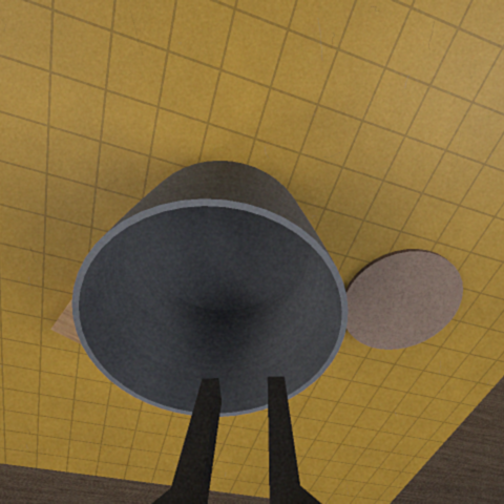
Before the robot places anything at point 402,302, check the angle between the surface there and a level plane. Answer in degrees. 0
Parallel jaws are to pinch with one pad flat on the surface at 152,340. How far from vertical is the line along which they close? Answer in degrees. 87
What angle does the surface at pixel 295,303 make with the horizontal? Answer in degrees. 86
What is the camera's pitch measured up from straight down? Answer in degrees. 28
